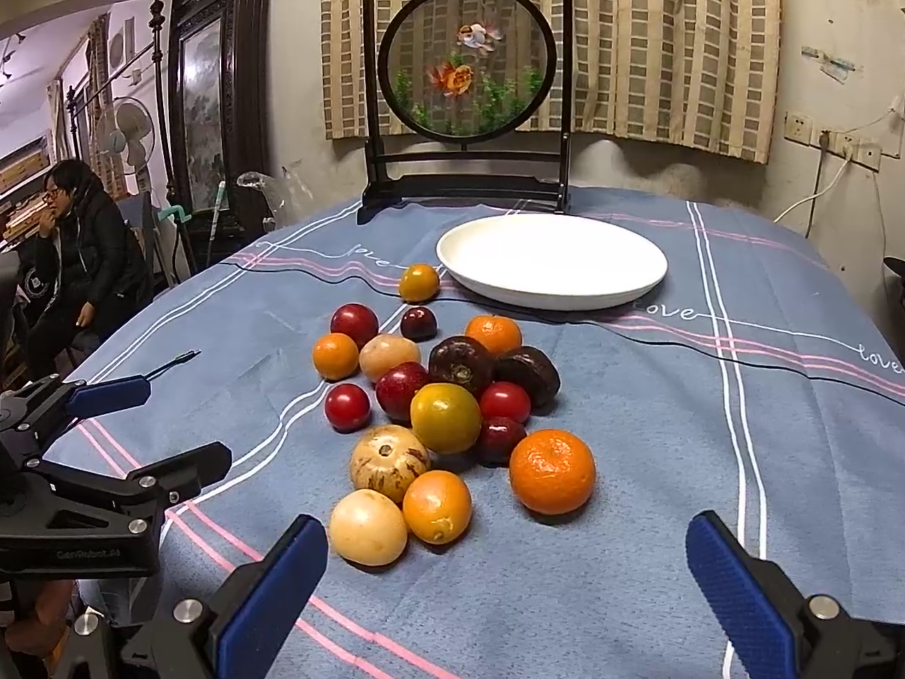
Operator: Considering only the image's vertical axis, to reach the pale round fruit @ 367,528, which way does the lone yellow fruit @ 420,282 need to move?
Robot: down
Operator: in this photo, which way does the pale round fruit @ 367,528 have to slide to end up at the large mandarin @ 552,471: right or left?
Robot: right
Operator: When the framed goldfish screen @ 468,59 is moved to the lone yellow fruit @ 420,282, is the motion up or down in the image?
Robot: down
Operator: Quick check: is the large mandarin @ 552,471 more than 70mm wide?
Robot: nope
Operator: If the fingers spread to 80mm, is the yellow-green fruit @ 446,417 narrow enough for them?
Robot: yep
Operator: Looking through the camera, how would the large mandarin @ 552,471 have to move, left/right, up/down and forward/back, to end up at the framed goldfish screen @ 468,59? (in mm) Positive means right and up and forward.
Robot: -88, +579, +338
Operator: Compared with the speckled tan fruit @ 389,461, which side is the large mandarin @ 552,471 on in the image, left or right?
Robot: right
